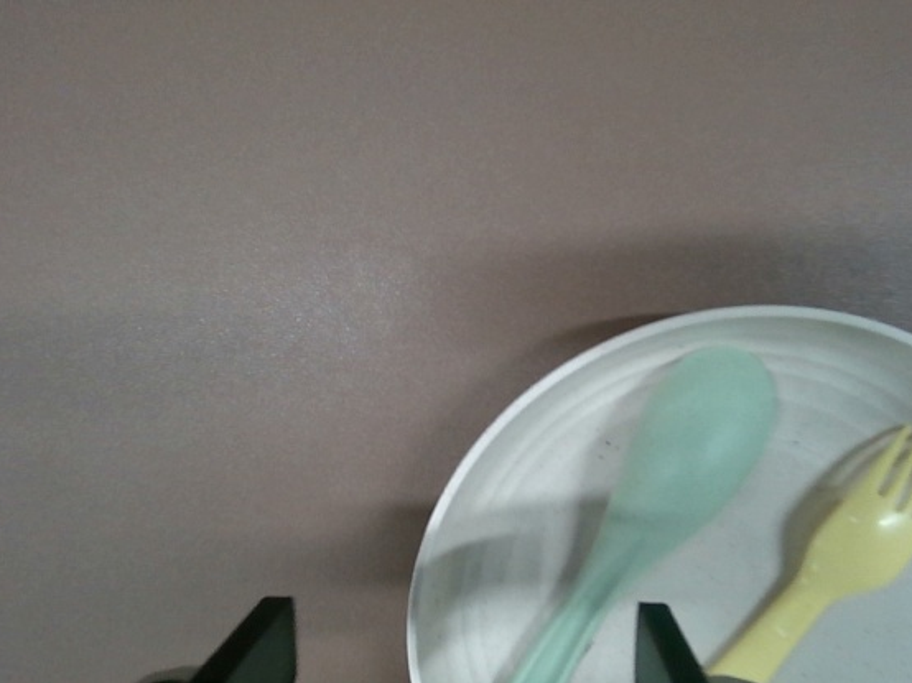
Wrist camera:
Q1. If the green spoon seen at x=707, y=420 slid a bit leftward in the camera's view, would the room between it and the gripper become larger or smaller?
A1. smaller

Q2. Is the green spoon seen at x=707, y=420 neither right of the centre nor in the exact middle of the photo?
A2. no

